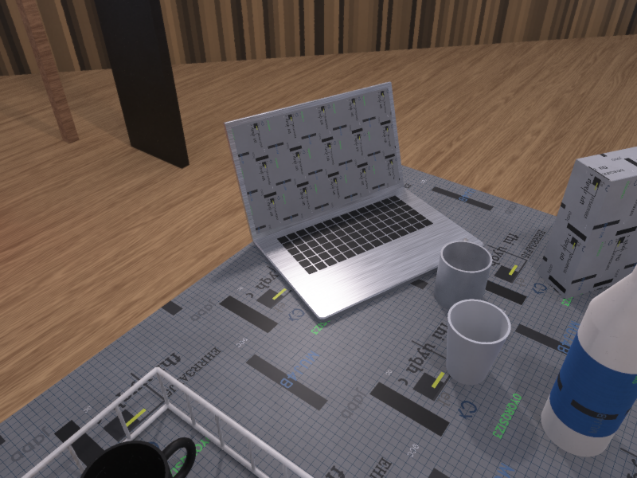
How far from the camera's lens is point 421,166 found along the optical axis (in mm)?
2368

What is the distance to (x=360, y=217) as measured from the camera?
94.7cm

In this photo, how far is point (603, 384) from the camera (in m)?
0.52

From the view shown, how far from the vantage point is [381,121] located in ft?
3.19

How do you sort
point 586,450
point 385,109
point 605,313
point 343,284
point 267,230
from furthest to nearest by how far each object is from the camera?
point 385,109 → point 267,230 → point 343,284 → point 586,450 → point 605,313

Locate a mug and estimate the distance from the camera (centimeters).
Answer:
(459, 280), 73.5 centimeters

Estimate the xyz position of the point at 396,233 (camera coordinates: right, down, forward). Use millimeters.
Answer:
(140, -11, 911)

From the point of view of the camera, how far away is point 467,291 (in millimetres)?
744

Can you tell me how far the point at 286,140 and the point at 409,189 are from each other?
30.2cm

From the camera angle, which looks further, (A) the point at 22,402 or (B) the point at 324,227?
(A) the point at 22,402

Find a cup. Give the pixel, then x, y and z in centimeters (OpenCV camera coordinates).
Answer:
(478, 327), at (21.2, 11.8, 67.7)

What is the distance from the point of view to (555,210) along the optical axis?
2.08m

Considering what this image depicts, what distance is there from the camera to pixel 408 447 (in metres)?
0.60

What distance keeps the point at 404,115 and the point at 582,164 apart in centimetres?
219.6

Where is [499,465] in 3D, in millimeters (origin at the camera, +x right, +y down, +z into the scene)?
(205, 257, 580)

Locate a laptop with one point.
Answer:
(335, 200)

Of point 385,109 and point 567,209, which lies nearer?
point 567,209

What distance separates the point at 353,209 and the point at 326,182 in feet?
0.25

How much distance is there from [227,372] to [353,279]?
0.811 feet

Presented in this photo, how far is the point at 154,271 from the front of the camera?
1796 millimetres
